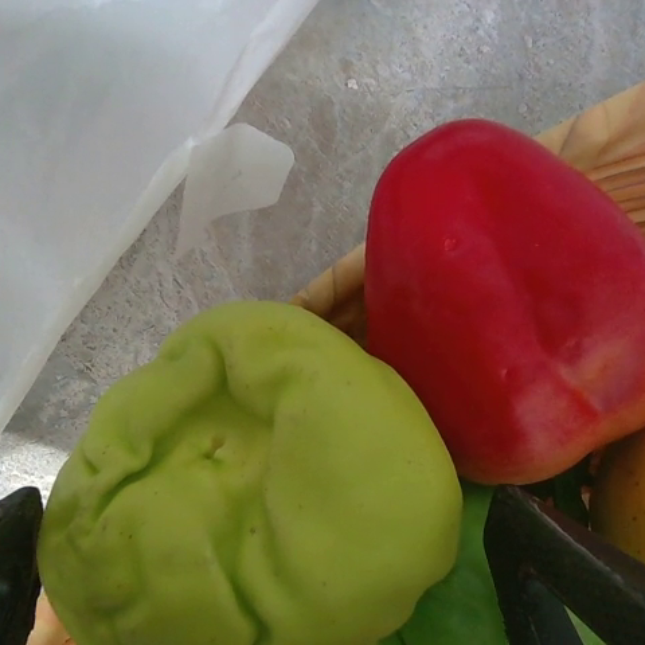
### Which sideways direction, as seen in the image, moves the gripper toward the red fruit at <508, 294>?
right

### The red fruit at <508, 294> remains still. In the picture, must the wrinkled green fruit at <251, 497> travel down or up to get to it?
up

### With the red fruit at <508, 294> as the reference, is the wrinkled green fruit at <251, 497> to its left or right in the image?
left

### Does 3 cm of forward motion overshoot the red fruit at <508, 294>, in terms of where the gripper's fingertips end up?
yes

